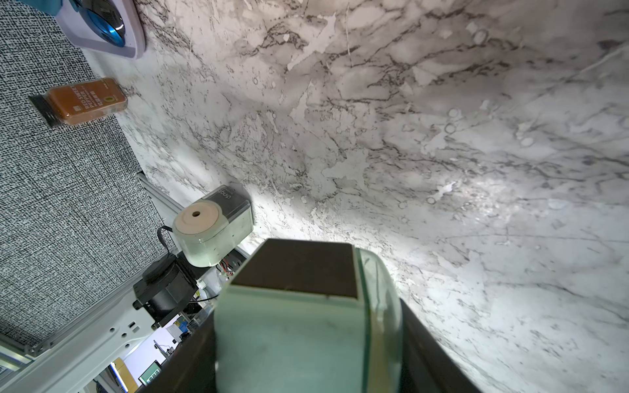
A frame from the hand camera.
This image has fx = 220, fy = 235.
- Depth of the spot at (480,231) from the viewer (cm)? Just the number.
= 14.2
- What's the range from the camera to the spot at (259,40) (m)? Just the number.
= 0.169
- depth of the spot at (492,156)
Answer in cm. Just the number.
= 11.9
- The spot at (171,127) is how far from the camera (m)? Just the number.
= 0.335
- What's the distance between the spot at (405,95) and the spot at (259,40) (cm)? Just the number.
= 11.6
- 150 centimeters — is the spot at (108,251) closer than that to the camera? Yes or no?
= Yes.
